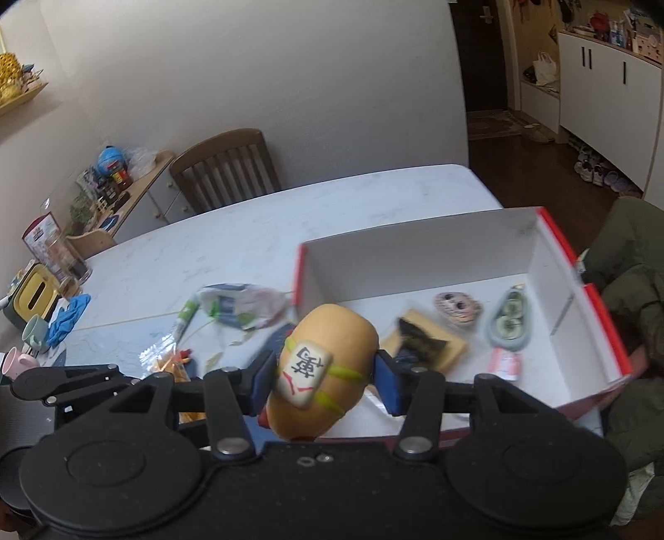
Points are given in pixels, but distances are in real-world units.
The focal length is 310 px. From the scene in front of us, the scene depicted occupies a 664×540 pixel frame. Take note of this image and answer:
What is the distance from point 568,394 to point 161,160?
1.50 m

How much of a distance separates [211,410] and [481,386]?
0.247 feet

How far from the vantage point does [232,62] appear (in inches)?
37.44

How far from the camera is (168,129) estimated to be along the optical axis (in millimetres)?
1109

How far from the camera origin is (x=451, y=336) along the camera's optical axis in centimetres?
29.5

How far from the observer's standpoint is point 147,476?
40 mm

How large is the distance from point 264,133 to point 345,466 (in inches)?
51.23

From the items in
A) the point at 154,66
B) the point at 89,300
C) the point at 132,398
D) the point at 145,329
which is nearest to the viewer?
the point at 132,398

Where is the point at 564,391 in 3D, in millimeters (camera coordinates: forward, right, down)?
(232, 239, 120)

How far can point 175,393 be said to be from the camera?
0.08 m

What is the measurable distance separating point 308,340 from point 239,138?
3.847ft

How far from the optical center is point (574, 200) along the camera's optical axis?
4.659 ft

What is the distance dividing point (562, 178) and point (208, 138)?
6.898 ft

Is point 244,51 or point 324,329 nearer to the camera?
point 324,329

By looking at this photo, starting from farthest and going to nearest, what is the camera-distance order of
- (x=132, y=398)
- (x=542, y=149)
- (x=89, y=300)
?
(x=542, y=149)
(x=89, y=300)
(x=132, y=398)

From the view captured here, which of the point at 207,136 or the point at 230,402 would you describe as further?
the point at 207,136

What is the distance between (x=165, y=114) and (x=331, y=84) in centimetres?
70.3

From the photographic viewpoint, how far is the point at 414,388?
9.4 cm

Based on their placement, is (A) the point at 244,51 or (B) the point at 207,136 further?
(B) the point at 207,136

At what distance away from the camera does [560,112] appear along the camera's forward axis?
167.2 centimetres

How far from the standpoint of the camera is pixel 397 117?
114.0 centimetres

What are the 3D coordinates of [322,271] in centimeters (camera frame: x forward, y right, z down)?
(36.0, -1.2, 0.2)

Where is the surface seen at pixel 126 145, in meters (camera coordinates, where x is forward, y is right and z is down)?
(1.118, -0.939, -0.590)
